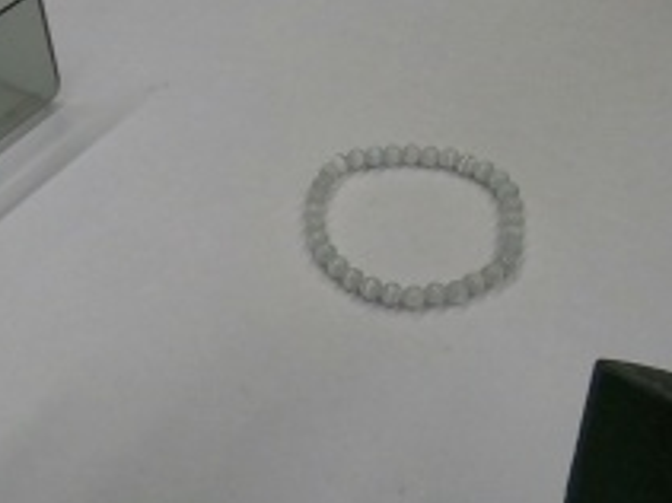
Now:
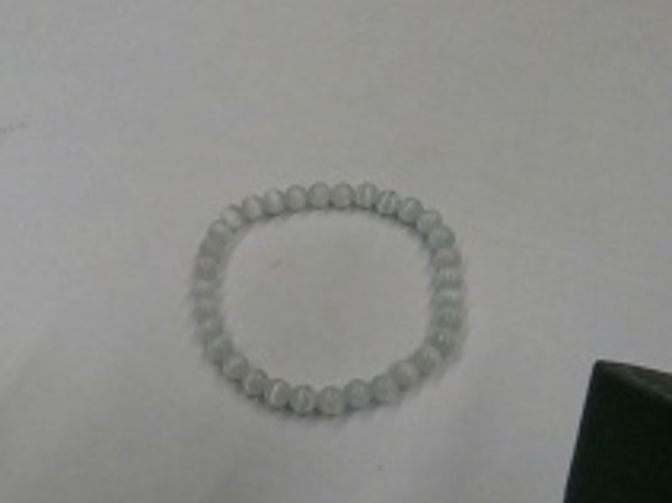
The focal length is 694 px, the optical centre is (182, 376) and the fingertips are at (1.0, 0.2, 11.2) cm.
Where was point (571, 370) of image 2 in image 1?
[606, 296]
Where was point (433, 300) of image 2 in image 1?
[499, 234]
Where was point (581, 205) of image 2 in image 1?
[624, 178]
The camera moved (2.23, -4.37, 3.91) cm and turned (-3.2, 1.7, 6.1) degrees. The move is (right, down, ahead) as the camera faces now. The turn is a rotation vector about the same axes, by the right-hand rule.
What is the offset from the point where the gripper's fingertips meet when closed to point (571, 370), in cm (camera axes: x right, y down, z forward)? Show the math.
Same point in image 1: (606, 296)
Lens distortion: small
Without the rotation = (606, 296) rotated by (3.2, -1.7, -6.1) degrees = (569, 215)
Disparity in y = 215 - 370 = -155 px
Pixels from centre = 215 - 376 = -161 px
Depth = (focal length * move down - pixels from centre * move ahead) / disparity = (694 * (-4.37) - (-161) * 3.91) / (-155) = (-3032.78 - (-629.51)) / (-155) = -2403.27 / (-155) = 15.5 cm
Right of the camera = (x - centre x) * depth / focal length = (571 - 182) * 15.5 / 694 = 8.7 cm
Down from the camera = (y - centre y) * depth / focal length = (370 - 376) * 15.5 / 694 = -0.1 cm
Offset = (right, down, depth) - fingertips = (8.7, -0.1, 15.5) - (1.0, 0.2, 11.2) = (7.7, -0.3, 4.3) cm
Between the fingers? no
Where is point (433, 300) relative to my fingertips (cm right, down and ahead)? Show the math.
Same point in image 1: (499, 234)
Lens distortion: small
Without the rotation = (499, 234) rotated by (3.2, -1.7, -6.1) degrees = (460, 163)
Disparity in y = 163 - 300 = -137 px
Pixels from centre = 163 - 376 = -213 px
Depth = (focal length * move down - pixels from centre * move ahead) / disparity = (694 * (-4.37) - (-213) * 3.91) / (-137) = (-3032.78 - (-832.83)) / (-137) = -2199.95 / (-137) = 16.1 cm
Right of the camera = (x - centre x) * depth / focal length = (433 - 182) * 16.1 / 694 = 5.8 cm
Down from the camera = (y - centre y) * depth / focal length = (300 - 376) * 16.1 / 694 = -1.8 cm
Offset = (right, down, depth) - fingertips = (5.8, -1.8, 16.1) - (1.0, 0.2, 11.2) = (4.8, -2.0, 4.9) cm
Between the fingers? no
